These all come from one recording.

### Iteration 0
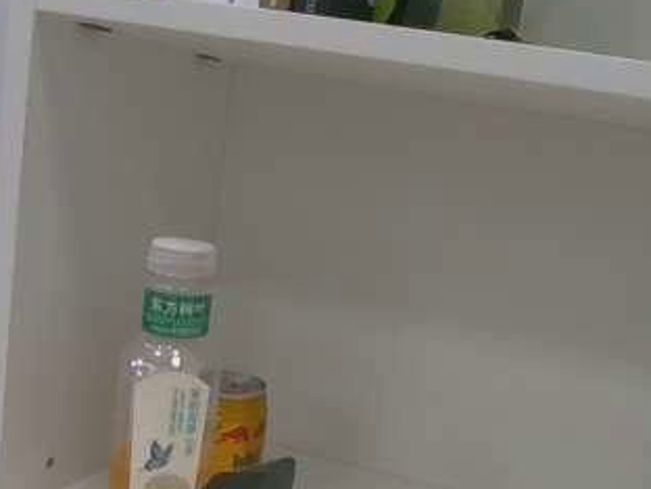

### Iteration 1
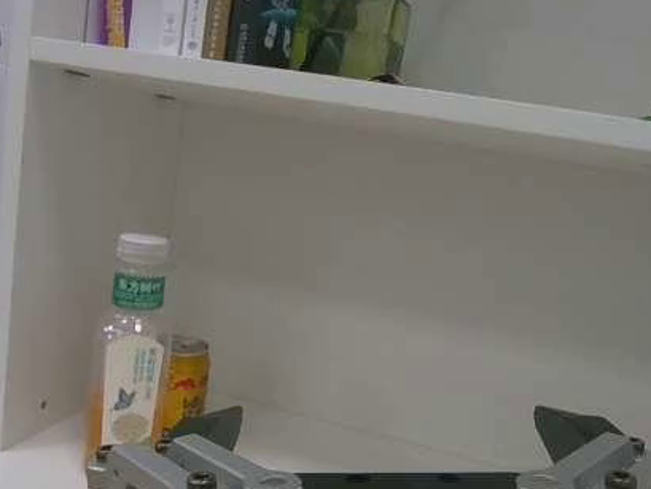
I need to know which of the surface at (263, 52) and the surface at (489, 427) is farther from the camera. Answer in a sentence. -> The surface at (489, 427) lies farther out.
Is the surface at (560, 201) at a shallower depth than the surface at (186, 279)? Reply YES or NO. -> YES
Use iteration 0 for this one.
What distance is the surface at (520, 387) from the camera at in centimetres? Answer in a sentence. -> Its depth is about 65.7 centimetres.
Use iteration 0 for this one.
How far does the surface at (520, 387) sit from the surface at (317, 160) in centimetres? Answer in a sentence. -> They're about 25.6 centimetres apart.
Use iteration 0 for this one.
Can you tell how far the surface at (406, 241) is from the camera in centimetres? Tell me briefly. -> About 68.5 centimetres.
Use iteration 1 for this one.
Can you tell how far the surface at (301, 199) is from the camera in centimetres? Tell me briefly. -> Roughly 69.2 centimetres.
